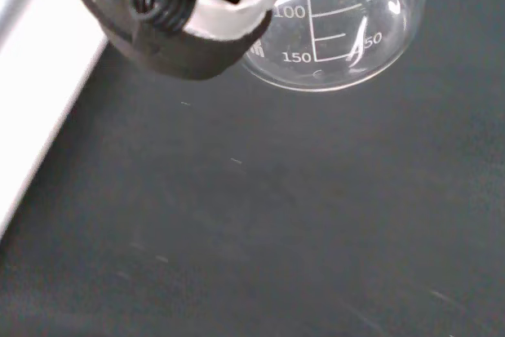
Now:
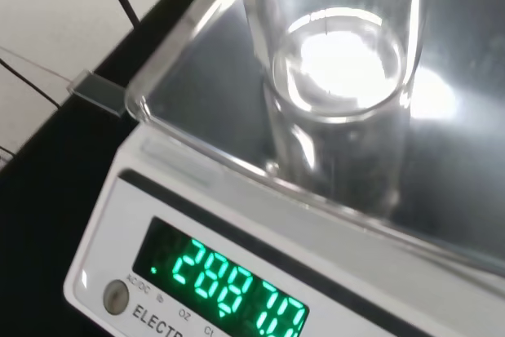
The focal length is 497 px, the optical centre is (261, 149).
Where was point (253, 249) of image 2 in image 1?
out of view
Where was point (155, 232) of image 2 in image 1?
out of view
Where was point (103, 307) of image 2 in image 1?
out of view
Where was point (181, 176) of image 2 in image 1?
out of view
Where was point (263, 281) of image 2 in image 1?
out of view
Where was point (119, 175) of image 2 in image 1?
out of view
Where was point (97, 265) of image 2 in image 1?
out of view
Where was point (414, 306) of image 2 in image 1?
out of view
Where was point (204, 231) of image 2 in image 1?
out of view
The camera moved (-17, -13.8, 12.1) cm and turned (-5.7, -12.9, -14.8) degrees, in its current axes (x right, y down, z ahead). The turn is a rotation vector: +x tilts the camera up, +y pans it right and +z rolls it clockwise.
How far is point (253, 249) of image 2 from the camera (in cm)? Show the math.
Match in image 1: out of view, so can't triangulate
Depth ~ 19.1 cm
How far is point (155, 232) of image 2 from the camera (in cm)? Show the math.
Match in image 1: out of view, so can't triangulate
Depth ~ 20.7 cm
